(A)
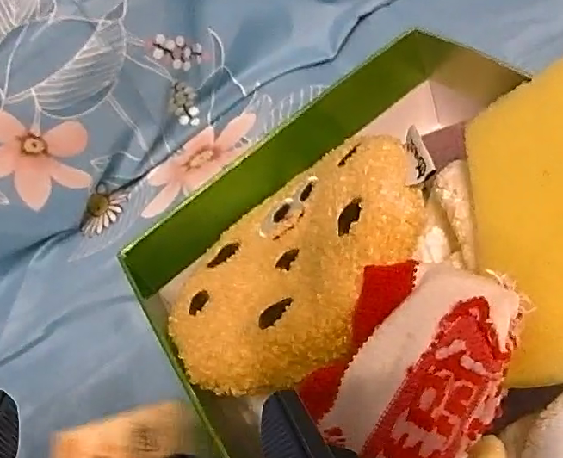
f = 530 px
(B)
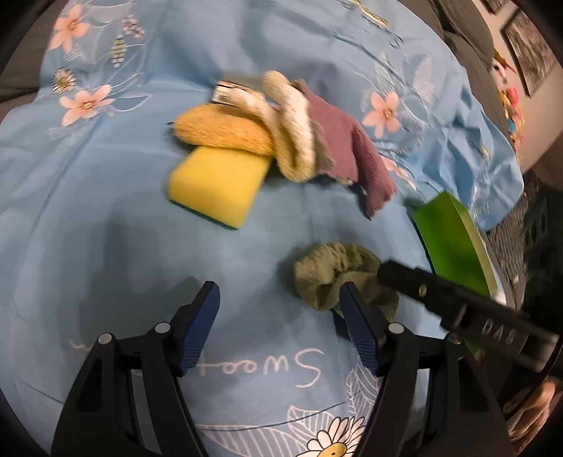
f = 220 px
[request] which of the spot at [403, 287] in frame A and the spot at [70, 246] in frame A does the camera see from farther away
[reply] The spot at [70, 246] in frame A.
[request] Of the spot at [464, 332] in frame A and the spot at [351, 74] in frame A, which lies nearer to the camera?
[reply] The spot at [464, 332] in frame A.
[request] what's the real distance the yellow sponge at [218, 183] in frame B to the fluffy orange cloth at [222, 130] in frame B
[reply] 5.0 centimeters.
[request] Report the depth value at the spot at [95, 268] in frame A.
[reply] 37.1 centimeters.
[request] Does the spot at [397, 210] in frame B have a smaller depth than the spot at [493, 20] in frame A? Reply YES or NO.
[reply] YES.
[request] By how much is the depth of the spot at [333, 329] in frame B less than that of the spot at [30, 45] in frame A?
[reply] 16.6 centimeters.
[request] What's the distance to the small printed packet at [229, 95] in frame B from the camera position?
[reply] 16.2 centimeters.
